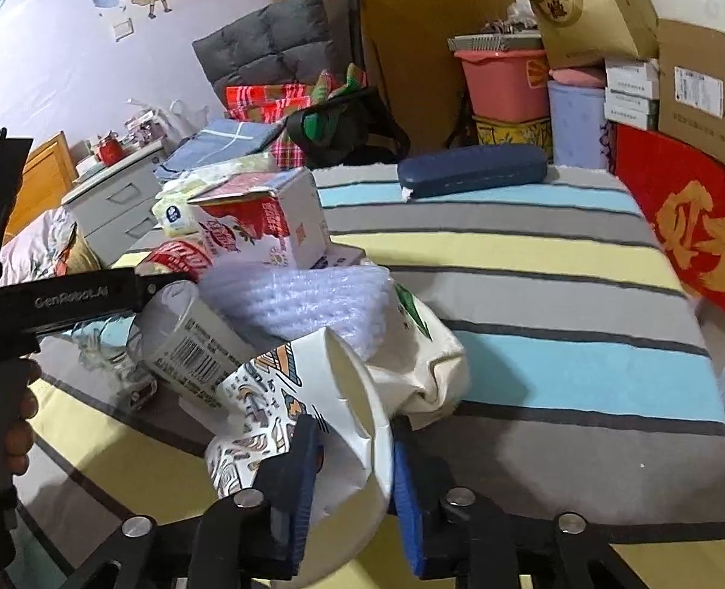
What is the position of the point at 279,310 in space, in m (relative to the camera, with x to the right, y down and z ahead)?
(-0.036, 0.006, 0.157)

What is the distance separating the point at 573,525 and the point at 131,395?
0.789 ft

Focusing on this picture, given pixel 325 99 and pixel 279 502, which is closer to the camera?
pixel 279 502

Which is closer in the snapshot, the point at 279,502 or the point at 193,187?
the point at 279,502

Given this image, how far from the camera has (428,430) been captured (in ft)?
0.486

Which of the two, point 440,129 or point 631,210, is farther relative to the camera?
point 440,129

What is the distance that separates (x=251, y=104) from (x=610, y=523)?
39.11 inches

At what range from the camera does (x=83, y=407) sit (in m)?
0.201

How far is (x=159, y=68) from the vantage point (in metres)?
1.142

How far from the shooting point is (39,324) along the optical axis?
0.327 ft

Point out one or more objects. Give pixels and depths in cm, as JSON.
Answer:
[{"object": "paper cup", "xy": [297, 419], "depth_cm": 10.8}, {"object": "white bag", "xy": [429, 359], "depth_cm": 13.0}, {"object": "desk", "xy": [567, 359], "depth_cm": 15.9}]

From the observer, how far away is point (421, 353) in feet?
0.439

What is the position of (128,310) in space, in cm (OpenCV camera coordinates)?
(-9.9, 0.4, 13.4)

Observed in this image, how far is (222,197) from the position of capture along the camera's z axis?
18.0cm

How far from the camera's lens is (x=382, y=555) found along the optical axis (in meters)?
0.109

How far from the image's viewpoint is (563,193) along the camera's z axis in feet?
0.958

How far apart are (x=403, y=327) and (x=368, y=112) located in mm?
769

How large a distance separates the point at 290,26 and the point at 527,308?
795mm
